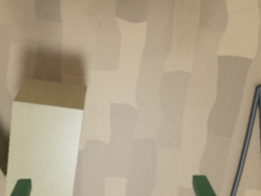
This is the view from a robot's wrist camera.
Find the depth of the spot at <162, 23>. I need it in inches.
9.1 inches

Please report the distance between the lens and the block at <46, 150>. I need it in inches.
8.5 inches

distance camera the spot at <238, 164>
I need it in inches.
10.3 inches

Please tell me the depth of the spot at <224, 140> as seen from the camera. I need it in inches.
10.1 inches

